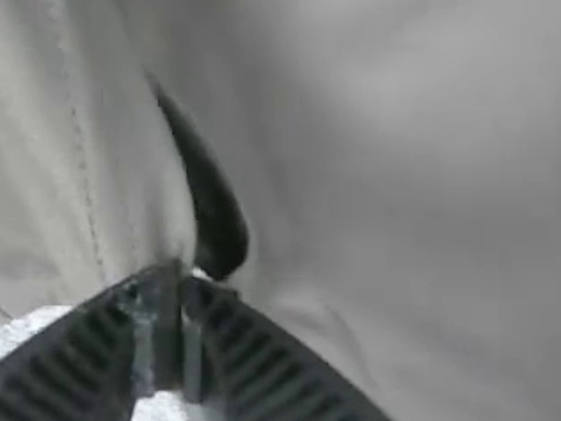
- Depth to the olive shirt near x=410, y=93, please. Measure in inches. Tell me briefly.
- 6.9 in from the camera.
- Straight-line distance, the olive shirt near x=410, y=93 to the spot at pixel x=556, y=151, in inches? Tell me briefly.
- About 1.4 in.
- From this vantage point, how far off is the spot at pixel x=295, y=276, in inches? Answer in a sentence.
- The depth is 7.9 in.
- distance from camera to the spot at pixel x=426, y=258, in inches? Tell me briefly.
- Maybe 7.8 in.
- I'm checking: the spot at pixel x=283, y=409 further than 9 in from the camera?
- no
